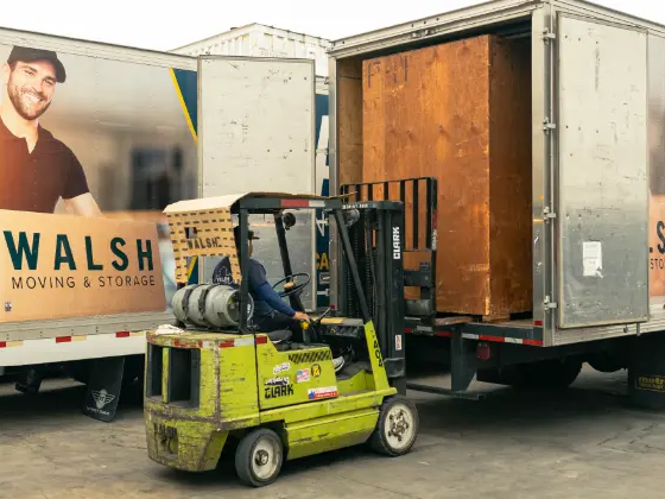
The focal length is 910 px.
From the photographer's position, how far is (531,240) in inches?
304

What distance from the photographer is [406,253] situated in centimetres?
787

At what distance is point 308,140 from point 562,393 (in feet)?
12.9

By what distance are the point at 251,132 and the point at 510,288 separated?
3.12 meters

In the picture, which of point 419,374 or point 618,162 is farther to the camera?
point 419,374

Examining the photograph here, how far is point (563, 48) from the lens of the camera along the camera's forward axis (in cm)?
682

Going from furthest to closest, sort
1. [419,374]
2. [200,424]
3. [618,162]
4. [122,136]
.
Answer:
[419,374] > [122,136] > [618,162] > [200,424]

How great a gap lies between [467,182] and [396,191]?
0.80 m

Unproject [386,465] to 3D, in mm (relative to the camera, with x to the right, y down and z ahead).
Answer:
(397, 1586, 6721)

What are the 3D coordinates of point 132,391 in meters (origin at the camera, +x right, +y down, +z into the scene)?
(-2.07, 1.47, 9.40)

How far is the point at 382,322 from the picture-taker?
276 inches

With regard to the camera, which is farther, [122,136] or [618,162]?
[122,136]

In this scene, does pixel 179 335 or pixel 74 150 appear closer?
pixel 179 335

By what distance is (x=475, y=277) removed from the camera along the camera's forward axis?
744 cm

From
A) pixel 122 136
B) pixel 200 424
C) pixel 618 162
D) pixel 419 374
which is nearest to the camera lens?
pixel 200 424

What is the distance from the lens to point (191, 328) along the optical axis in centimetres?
657

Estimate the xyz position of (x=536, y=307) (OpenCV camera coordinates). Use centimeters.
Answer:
(153, 43, 690)

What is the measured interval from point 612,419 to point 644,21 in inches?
142

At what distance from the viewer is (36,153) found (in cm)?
806

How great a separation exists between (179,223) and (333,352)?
1.62m

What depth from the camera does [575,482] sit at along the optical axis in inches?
247

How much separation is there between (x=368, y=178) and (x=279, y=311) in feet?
7.62

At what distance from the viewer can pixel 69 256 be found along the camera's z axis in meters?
8.16
